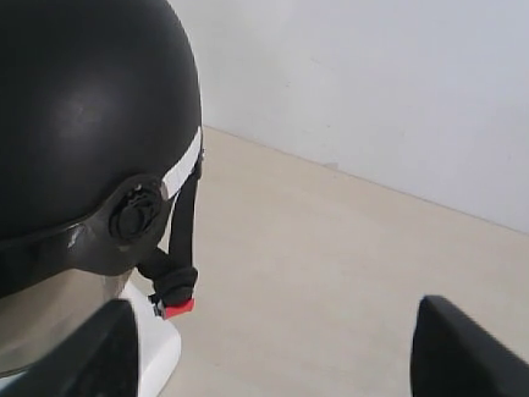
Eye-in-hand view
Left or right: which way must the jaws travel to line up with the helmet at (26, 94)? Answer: Aligning the TCP with the helmet at (26, 94) requires a shift to the left.
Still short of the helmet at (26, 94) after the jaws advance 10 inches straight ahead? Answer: no
